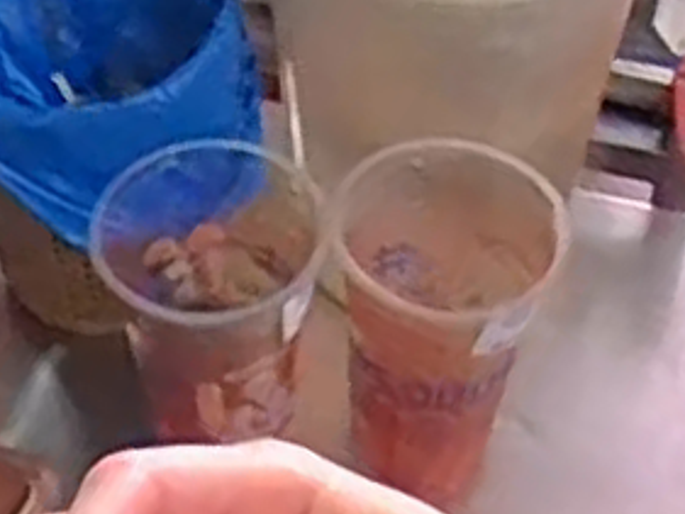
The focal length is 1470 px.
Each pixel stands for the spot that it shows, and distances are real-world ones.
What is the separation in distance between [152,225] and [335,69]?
0.345ft

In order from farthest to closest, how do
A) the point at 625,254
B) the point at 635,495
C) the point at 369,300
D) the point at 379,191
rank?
the point at 625,254 > the point at 635,495 > the point at 379,191 > the point at 369,300

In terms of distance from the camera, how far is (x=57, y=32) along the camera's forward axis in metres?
0.715

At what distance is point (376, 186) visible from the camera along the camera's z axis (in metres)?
0.636

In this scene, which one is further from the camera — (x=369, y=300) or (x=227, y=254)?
(x=227, y=254)

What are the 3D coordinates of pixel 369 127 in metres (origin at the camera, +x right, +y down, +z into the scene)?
(0.012, -0.058, 0.663)

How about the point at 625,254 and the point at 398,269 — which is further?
the point at 625,254

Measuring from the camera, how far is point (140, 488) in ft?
0.920

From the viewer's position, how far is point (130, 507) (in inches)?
10.89

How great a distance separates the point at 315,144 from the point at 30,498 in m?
0.214

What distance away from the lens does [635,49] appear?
80.5 cm

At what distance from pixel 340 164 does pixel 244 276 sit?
0.071 m

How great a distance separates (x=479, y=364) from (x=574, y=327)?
0.173m

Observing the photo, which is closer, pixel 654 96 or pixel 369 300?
pixel 369 300

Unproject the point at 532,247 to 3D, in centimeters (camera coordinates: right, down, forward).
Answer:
(8.3, -0.4, 64.2)

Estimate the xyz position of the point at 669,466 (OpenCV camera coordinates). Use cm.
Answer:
(15.9, 10.2, 71.7)

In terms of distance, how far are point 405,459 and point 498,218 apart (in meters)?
0.124

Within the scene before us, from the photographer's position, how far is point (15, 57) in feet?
2.310

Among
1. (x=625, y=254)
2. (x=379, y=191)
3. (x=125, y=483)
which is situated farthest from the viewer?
(x=625, y=254)

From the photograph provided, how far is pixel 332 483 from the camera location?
314 mm

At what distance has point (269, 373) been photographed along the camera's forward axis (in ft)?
2.031

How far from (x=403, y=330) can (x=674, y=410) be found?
21.0 centimetres

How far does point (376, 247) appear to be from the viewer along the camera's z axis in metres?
0.655
